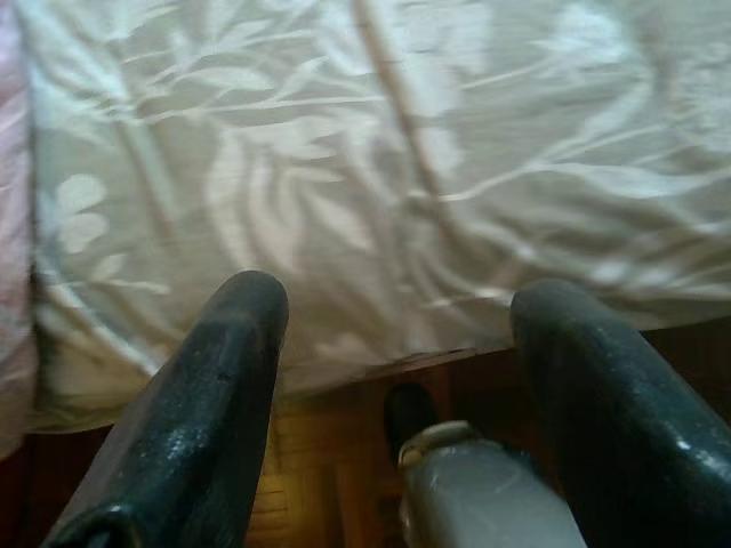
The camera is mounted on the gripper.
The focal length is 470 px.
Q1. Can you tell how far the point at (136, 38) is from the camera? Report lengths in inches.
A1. About 10.2 in.

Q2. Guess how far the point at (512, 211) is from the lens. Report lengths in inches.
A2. Roughly 9.5 in.

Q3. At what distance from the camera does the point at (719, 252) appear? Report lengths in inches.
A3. That's 10.0 in.

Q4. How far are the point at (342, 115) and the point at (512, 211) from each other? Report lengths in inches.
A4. Roughly 4.1 in.

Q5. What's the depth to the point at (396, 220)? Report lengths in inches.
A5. About 9.6 in.

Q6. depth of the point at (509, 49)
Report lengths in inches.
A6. That's 9.8 in.

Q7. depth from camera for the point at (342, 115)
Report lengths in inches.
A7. I'd estimate 9.7 in.

